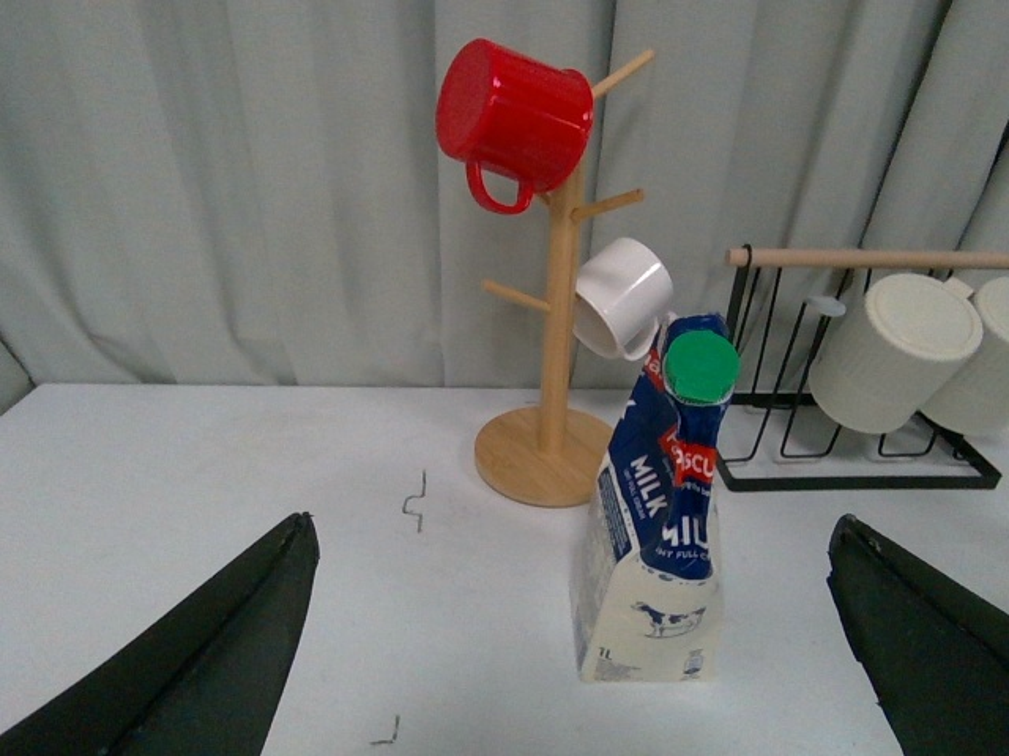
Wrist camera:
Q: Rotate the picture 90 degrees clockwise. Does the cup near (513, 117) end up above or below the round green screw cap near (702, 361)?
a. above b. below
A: a.
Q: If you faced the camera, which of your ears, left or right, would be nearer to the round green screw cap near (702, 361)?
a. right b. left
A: b.
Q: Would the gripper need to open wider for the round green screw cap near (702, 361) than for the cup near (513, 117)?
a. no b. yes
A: a.
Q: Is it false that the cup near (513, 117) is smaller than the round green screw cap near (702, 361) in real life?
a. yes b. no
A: a.
